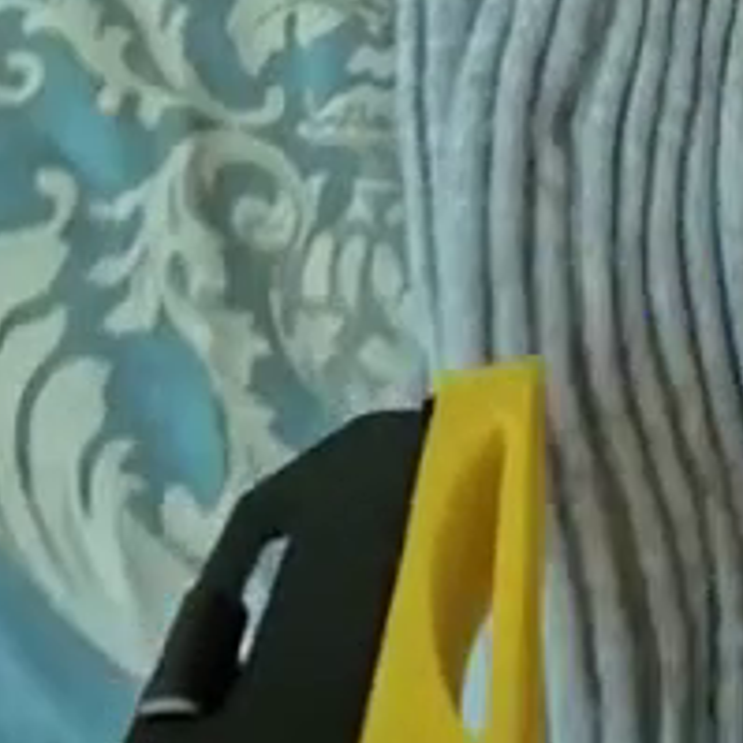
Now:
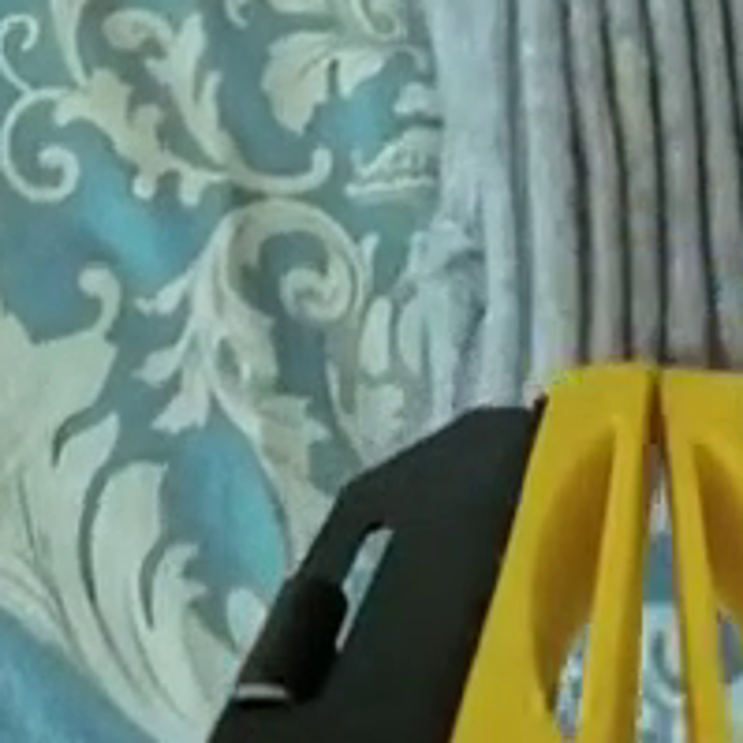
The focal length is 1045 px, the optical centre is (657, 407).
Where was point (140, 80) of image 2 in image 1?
[109, 2]
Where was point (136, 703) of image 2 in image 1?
[64, 591]
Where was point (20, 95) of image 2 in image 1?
out of view
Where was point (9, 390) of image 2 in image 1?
out of view
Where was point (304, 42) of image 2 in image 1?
out of view
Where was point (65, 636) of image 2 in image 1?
out of view
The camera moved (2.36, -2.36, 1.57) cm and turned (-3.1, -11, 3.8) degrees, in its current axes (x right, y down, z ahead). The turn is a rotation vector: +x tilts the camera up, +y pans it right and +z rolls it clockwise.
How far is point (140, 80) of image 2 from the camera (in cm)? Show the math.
Match in image 1: (109, 2)
Lens distortion: too large to triangulate
Estimated depth ≈ 19.8 cm
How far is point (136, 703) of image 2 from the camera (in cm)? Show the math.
Match in image 1: (64, 591)
Lens distortion: too large to triangulate
Estimated depth ≈ 16.9 cm
